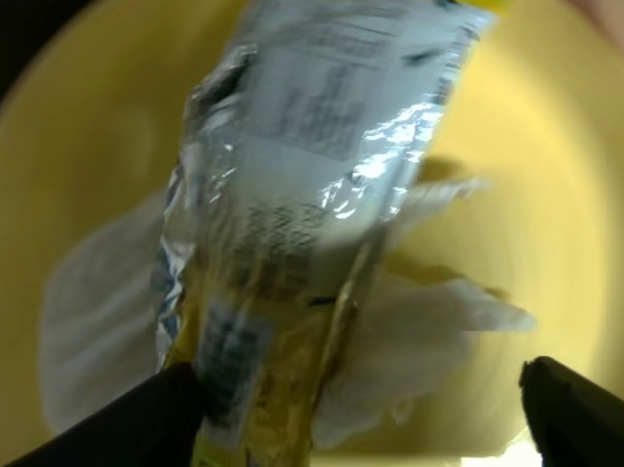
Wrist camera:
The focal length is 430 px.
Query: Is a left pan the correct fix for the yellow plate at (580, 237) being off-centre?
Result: No
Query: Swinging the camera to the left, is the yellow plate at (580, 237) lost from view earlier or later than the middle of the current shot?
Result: Earlier
